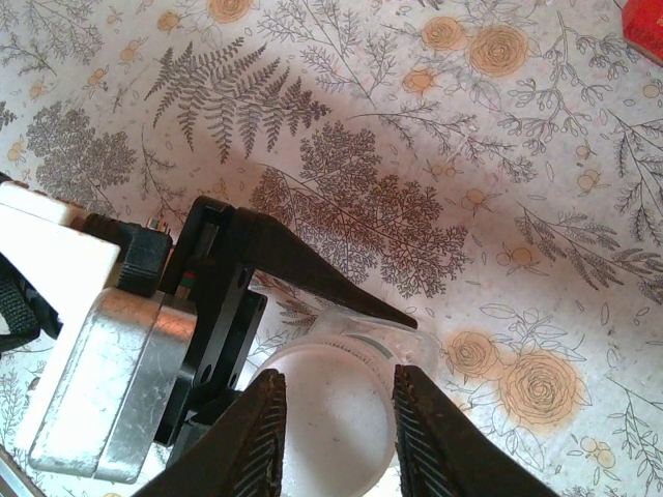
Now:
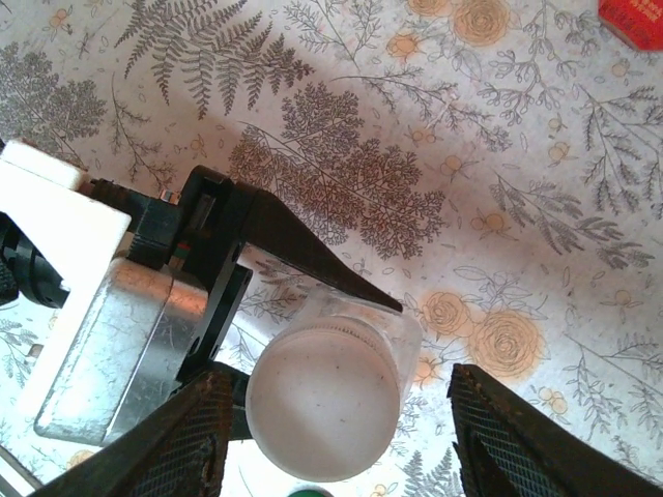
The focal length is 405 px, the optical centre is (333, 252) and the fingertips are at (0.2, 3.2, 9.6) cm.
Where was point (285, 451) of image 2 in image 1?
out of view
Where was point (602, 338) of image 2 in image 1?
[651, 382]
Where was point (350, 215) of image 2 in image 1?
[370, 253]
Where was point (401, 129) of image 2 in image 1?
[419, 164]
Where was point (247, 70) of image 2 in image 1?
[266, 114]
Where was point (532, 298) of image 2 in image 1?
[568, 338]
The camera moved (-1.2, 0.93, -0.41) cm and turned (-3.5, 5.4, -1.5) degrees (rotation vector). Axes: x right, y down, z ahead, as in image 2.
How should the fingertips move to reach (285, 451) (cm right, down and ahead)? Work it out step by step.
Same point in image 1: out of view, so can't triangulate
Depth by eye ≈ 10.1 cm
Right of the camera = (x − centre x) × depth ÷ focal length = (285 − 333) × 10.1 ÷ 405 = -1.2 cm
Down from the camera = (y − centre y) × depth ÷ focal length = (451 − 252) × 10.1 ÷ 405 = 5.0 cm
From the fingertips = (right, down, depth) − fingertips = (-1.2, 5.0, 10.1) − (0.2, 3.2, 9.6) = (-1.4, 1.8, 0.5) cm
Is that point where the fingertips would close? no
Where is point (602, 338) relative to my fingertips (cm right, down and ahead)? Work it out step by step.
Same point in image 1: (651, 382)
Lens distortion: small
Corrected for the turn = (651, 382) rotated by (3.5, -5.4, 1.5) degrees = (586, 355)
Disparity in y = 355 − 338 = 17 px
Pixels from centre = 355 − 252 = 103 px
Depth = (focal length × move down − pixels from centre × move ahead) ÷ disparity = (405 × 0.93 − 103 × (-0.41)) ÷ 17 = (376.65 − (-42.23)) ÷ 17 = 418.88 ÷ 17 = 24.6 cm
Right of the camera ≈ 16.6 cm
Down from the camera ≈ 5.3 cm
From the fingertips = (right, down, depth) − fingertips = (16.6, 5.3, 24.6) − (0.2, 3.2, 9.6) = (16.4, 2.1, 15.0) cm
Is that point where the fingertips would close? no
